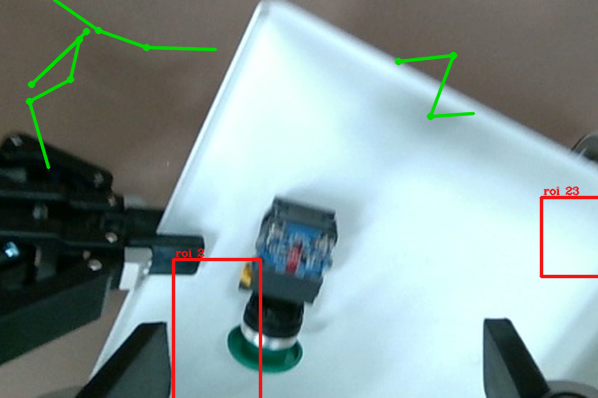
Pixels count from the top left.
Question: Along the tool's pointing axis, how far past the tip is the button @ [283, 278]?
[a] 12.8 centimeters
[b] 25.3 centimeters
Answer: a

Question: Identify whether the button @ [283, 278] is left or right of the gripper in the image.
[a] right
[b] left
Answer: b

